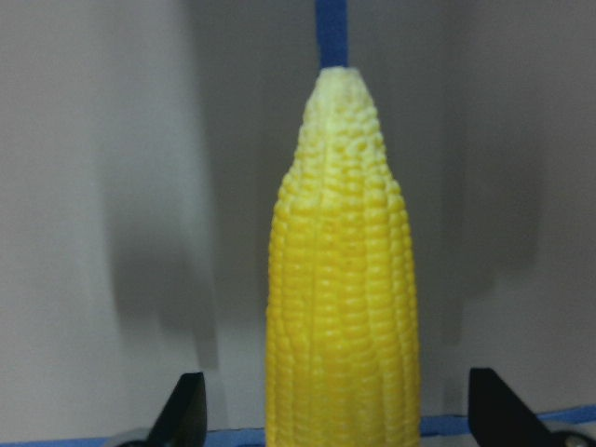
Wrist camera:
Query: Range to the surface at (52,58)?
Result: About 13.9 cm.
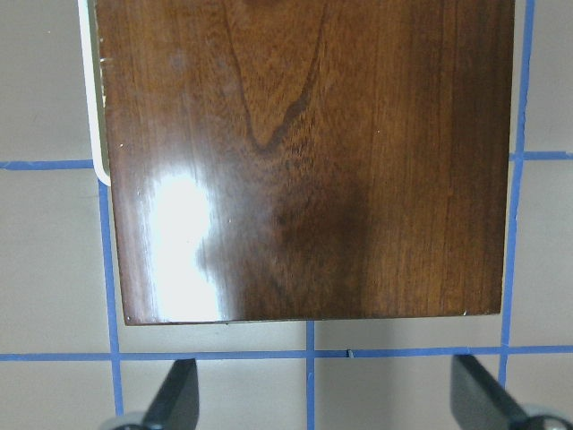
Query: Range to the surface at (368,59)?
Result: About 25.8 cm.
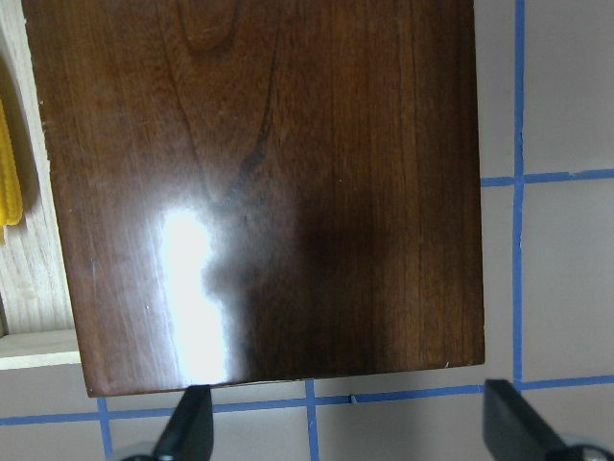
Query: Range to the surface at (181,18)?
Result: About 25.5 cm.
